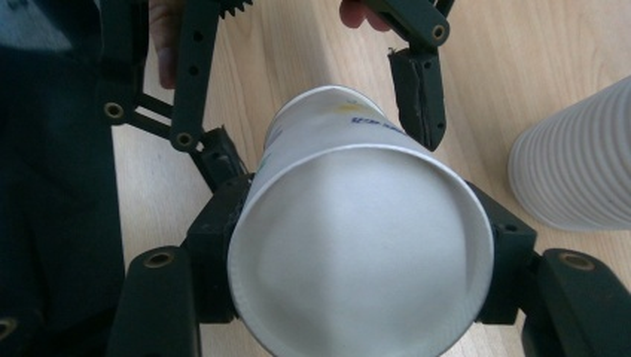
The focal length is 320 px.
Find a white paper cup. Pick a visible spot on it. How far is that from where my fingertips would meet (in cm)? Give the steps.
Where the fingertips would meet: pixel (340, 196), depth ≈ 11.2 cm
White paper cup: pixel (360, 256), depth ≈ 7.1 cm
Forward = object depth - fingertip depth = 7.1 - 11.2 = -4.1 cm
Right of the fingertips ≈ 0.1 cm
Down from the fingertips ≈ 1.1 cm
Straight-line distance = √(forward² + right² + down²) = √((-4.1)² + 0.1² + 1.1²) = 4.2 cm
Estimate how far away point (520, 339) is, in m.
0.19
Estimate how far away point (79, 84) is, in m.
0.27
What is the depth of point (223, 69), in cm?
21.9
